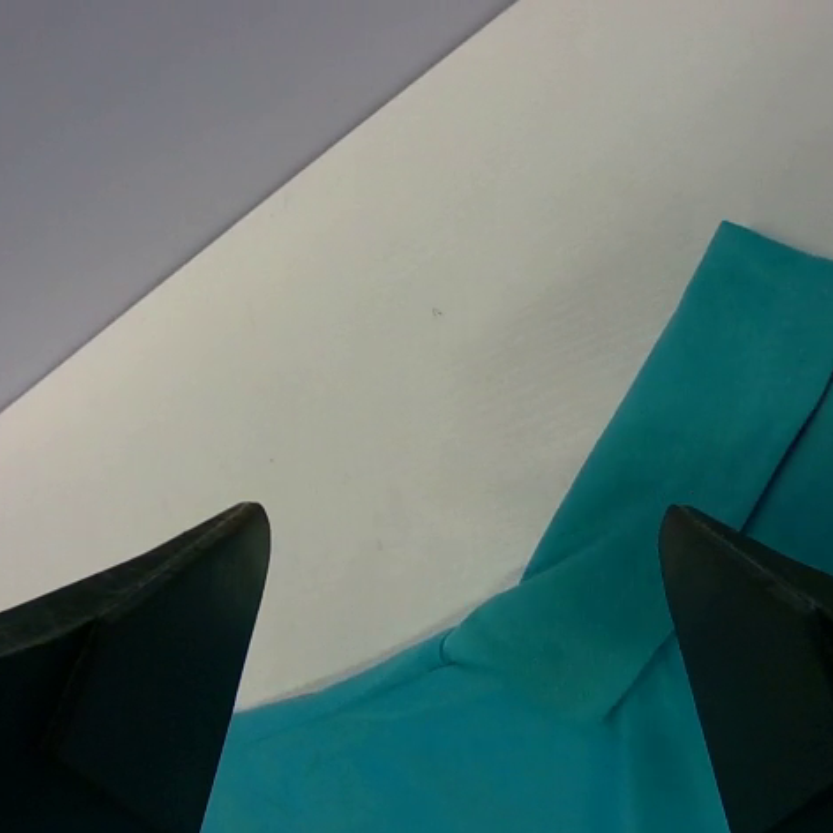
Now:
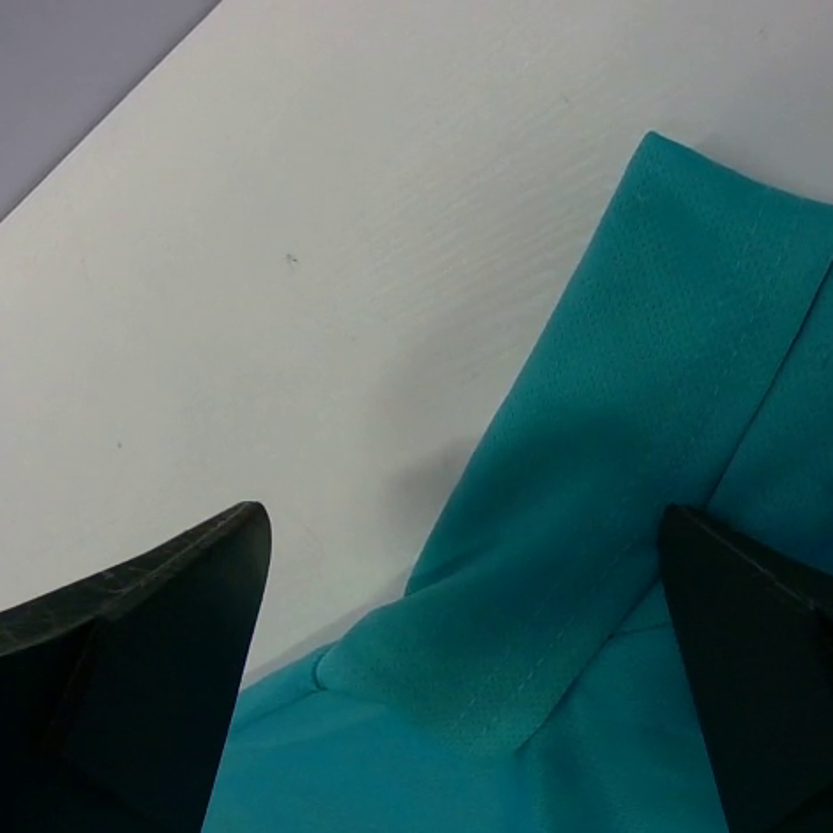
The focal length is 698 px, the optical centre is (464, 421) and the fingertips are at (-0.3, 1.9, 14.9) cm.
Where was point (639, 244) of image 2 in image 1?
[714, 301]
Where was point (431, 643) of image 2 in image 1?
[538, 621]
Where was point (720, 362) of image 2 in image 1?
[772, 395]
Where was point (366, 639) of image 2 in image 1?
[485, 619]
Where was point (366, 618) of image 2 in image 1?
[487, 602]
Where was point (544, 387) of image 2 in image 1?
[638, 415]
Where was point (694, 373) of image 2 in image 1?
[751, 404]
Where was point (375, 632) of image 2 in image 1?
[493, 613]
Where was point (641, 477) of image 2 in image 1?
[704, 490]
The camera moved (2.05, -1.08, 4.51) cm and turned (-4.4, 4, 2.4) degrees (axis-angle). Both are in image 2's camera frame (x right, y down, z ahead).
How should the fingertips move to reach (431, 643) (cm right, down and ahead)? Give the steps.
Same point in image 1: (538, 621)
Lens distortion: small
With the camera's turn undone = (538, 621) rotated by (4.4, -4, -2.4) degrees = (495, 561)
Disparity in y = 561 - 643 = -82 px
Pixels from centre = 561 - 421 = 140 px
Depth = (focal length * move down - pixels from centre * move ahead) / disparity = (698 * (-1.08) - 140 * 4.51) / (-82) = (-753.84 - 631.4) / (-82) = -1385.24 / (-82) = 16.9 cm
Right of the camera = (x - centre x) * depth / focal length = (431 - 464) * 16.9 / 698 = -0.8 cm
Down from the camera = (y - centre y) * depth / focal length = (643 - 421) * 16.9 / 698 = 5.4 cm
Offset = (right, down, depth) - fingertips = (-0.8, 5.4, 16.9) - (-0.3, 1.9, 14.9) = (-0.5, 3.5, 2.0) cm
Between the fingers? no
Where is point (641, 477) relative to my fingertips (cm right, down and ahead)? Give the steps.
Same point in image 1: (704, 490)
Lens distortion: small
With the camera's turn undone = (704, 490) rotated by (4.4, -4, -2.4) degrees = (651, 426)
Disparity in y = 426 - 477 = -51 px
Pixels from centre = 426 - 421 = 5 px
Depth = (focal length * move down - pixels from centre * move ahead) / disparity = (698 * (-1.08) - 5 * 4.51) / (-51) = (-753.84 - 22.55) / (-51) = -776.39 / (-51) = 15.2 cm
Right of the camera = (x - centre x) * depth / focal length = (641 - 464) * 15.2 / 698 = 3.9 cm
Down from the camera = (y - centre y) * depth / focal length = (477 - 421) * 15.2 / 698 = 1.2 cm
Offset = (right, down, depth) - fingertips = (3.9, 1.2, 15.2) - (-0.3, 1.9, 14.9) = (4.2, -0.7, 0.3) cm
Between the fingers? maybe
